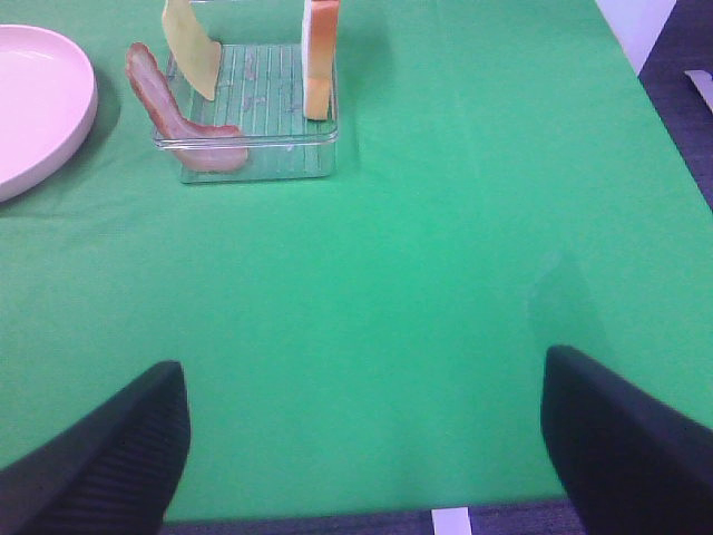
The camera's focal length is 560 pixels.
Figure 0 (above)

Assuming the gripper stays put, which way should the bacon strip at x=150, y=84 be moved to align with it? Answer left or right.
right
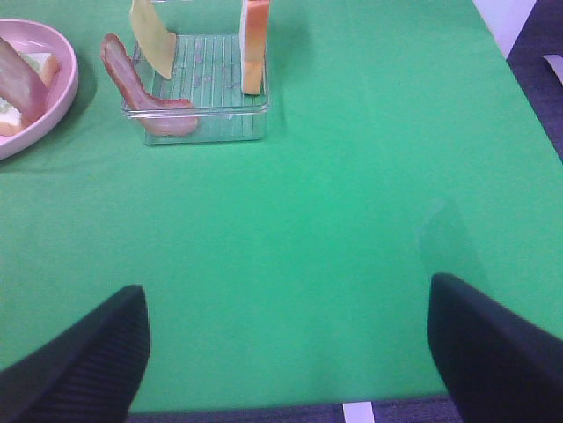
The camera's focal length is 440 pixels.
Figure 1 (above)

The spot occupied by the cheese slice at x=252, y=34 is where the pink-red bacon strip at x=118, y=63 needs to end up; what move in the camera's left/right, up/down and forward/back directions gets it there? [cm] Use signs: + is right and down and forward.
11.7, -3.3, 1.8
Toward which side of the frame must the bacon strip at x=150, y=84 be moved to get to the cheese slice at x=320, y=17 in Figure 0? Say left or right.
right
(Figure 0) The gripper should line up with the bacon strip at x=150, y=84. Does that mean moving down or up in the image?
up
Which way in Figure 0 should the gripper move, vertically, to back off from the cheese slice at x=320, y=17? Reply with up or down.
down
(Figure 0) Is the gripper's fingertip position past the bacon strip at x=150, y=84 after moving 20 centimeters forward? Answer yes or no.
No.
